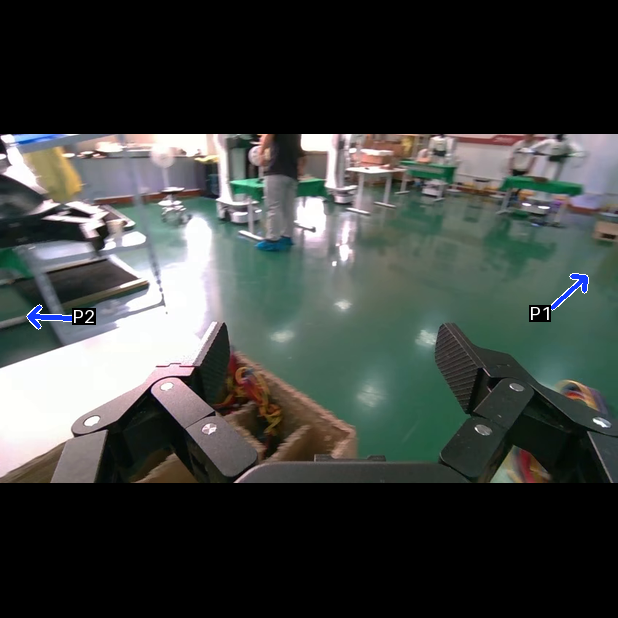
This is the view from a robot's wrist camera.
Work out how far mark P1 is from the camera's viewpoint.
Mark P1 sits about 3.58 m away.
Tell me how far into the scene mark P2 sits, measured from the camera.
Maybe 2.16 m.
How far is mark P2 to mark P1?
It comes to 5.26 m.
